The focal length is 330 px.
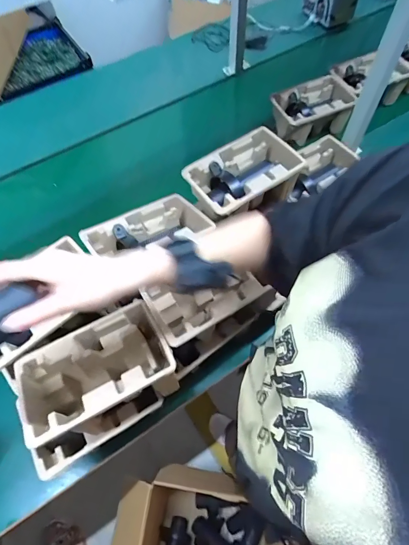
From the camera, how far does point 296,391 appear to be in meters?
0.294

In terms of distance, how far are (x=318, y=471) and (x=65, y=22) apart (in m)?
1.879

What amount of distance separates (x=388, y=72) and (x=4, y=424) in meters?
1.265

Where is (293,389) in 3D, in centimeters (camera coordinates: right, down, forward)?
(8.1, 10.7, 29.8)

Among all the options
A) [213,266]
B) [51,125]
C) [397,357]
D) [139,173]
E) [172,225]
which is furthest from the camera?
[51,125]

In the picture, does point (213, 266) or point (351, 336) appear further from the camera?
point (213, 266)

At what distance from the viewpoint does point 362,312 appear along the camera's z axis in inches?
9.67

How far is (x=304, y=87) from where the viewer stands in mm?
1004

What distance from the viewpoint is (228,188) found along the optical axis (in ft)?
2.177

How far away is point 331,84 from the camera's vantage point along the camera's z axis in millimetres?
997

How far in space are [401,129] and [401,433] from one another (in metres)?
1.188

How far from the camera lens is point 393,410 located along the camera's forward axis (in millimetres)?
223

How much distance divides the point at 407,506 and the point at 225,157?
25.29 inches

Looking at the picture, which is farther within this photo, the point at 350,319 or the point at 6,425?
the point at 6,425

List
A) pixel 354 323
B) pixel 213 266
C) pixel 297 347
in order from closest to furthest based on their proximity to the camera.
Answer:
pixel 354 323
pixel 297 347
pixel 213 266

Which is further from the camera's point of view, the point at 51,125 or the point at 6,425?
the point at 51,125

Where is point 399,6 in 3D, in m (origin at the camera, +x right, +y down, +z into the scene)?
(0.414, -0.566, 0.693)

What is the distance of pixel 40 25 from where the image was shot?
1561mm

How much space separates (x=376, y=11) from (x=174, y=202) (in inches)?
61.42

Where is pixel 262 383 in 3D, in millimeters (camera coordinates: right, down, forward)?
(74, 142, 416)

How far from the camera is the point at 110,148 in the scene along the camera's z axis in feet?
4.022

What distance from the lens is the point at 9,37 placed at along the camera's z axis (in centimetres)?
119.1

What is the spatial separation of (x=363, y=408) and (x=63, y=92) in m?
1.770
